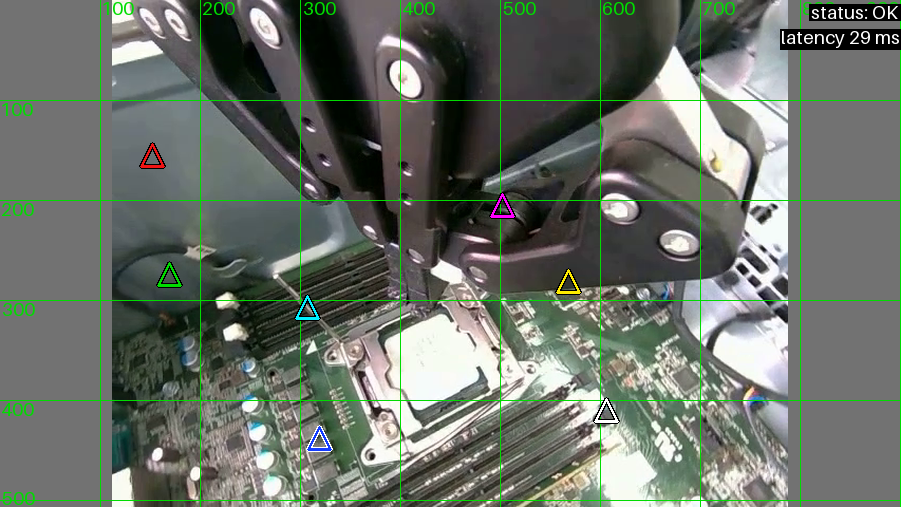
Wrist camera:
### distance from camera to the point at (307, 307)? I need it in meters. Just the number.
0.243

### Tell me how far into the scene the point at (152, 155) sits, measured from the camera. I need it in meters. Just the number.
0.164

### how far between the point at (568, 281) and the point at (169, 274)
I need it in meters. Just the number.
0.209

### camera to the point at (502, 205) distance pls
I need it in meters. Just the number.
0.108

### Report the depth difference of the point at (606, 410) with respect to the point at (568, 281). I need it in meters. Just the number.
0.108

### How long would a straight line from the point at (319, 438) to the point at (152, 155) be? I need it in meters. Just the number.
0.147

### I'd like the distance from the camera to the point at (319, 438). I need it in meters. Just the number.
0.207

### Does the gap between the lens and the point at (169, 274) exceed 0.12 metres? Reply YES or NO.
YES.

